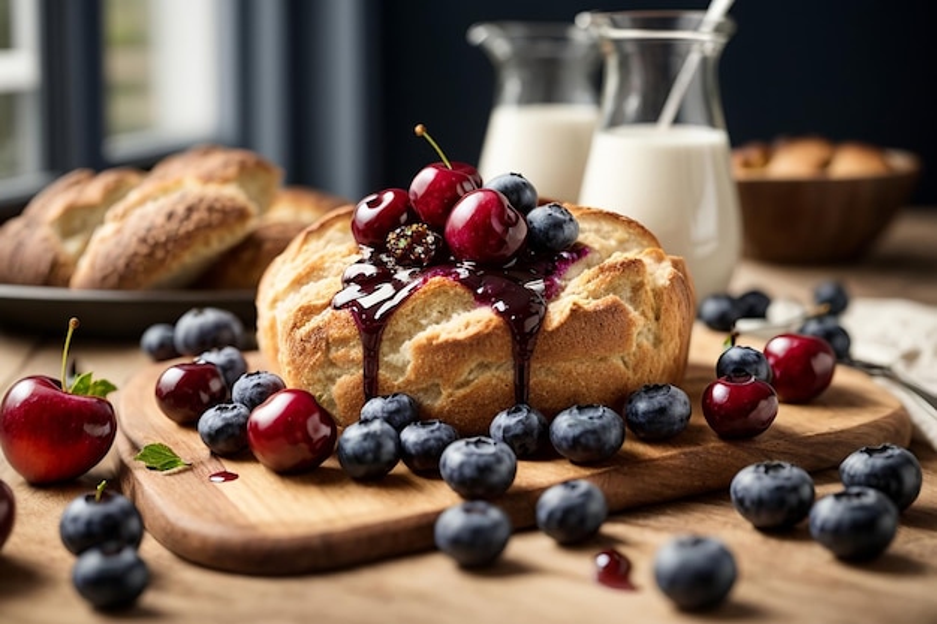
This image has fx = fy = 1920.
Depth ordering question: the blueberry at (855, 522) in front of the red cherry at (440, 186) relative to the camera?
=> yes
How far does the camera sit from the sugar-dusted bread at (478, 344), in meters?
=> Maybe 0.523 meters.
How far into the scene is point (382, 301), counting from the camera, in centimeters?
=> About 52.9 centimeters from the camera.
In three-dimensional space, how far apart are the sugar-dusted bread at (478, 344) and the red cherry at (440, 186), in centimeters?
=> Roughly 5.0 centimeters.
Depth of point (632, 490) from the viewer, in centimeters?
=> About 50.0 centimeters from the camera.
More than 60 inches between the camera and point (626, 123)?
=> no
